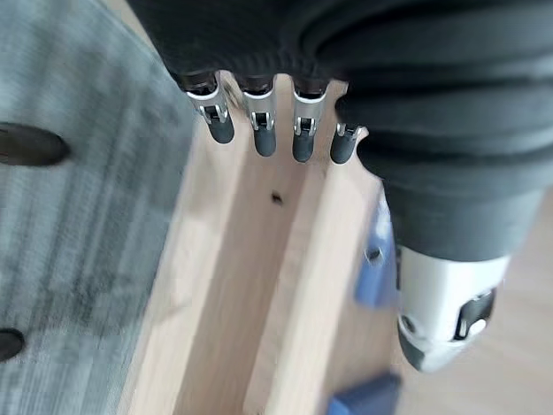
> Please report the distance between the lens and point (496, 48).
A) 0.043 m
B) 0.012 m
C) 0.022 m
A
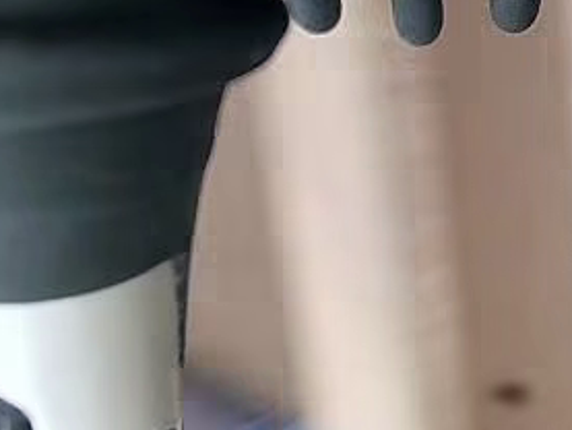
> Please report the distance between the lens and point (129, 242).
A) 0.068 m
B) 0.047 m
A
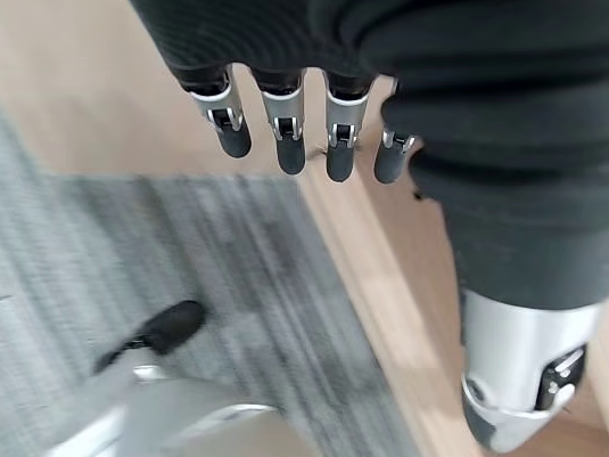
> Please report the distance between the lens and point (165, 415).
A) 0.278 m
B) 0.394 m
A
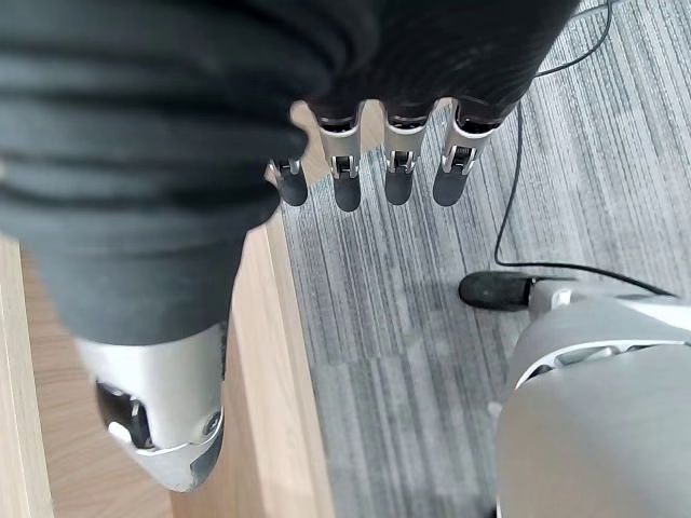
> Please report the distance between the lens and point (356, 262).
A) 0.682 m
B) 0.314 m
A
